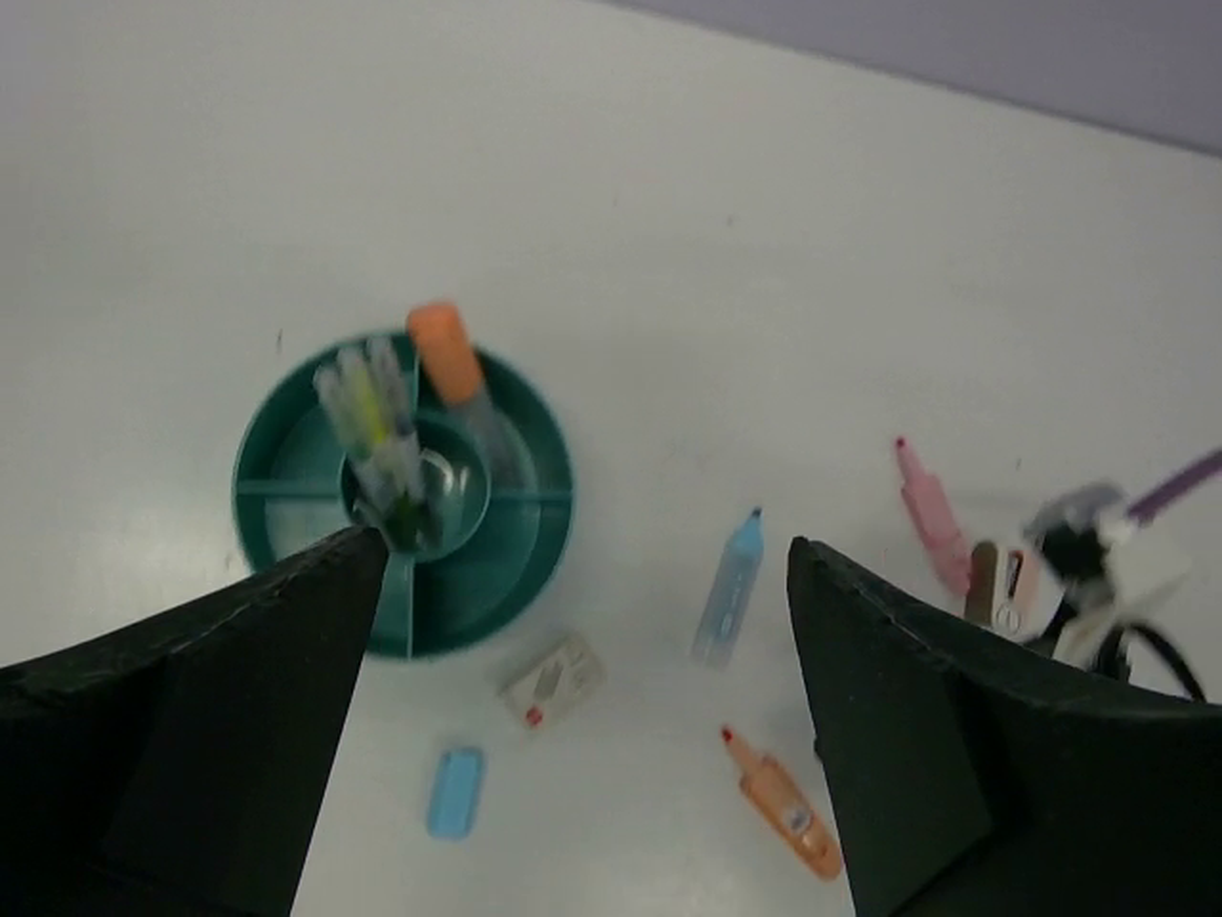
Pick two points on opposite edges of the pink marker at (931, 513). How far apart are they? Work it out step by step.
True span: about 11.6 cm
Edge pixels: (897, 438), (967, 592)
Span in the image = sqrt((967 - 897)^2 + (592 - 438)^2) = 169 px
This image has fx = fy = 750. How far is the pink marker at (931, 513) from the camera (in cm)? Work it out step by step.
Depth = focal length * true span / span in the image = 750 * 11.6 / 169 = 51.5 cm
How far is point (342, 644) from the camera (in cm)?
13.0
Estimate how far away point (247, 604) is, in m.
0.101
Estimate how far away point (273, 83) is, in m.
0.436
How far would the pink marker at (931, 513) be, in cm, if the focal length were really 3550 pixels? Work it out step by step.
Depth = focal length * true span / span in the image = 3550 * 11.6 / 169 = 243.7 cm
